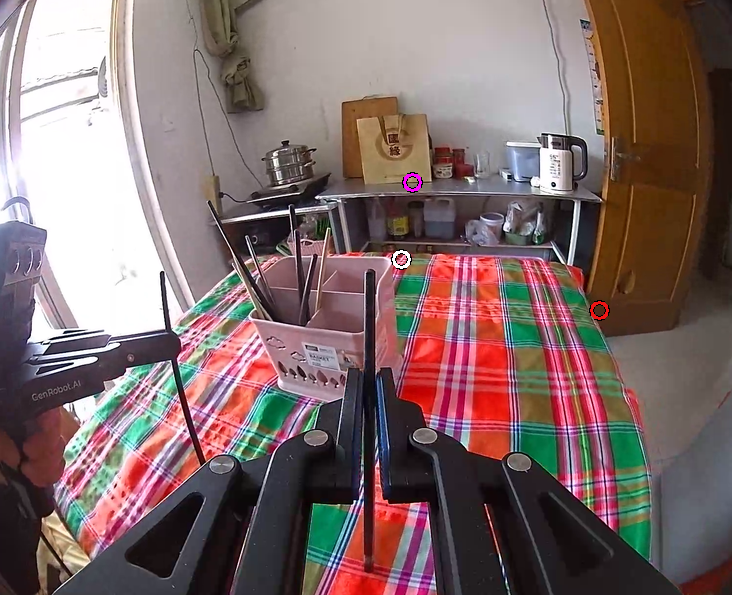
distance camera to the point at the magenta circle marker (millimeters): 1286
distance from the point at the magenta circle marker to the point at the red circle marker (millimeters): 1097
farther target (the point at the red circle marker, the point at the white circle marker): point at the red circle marker
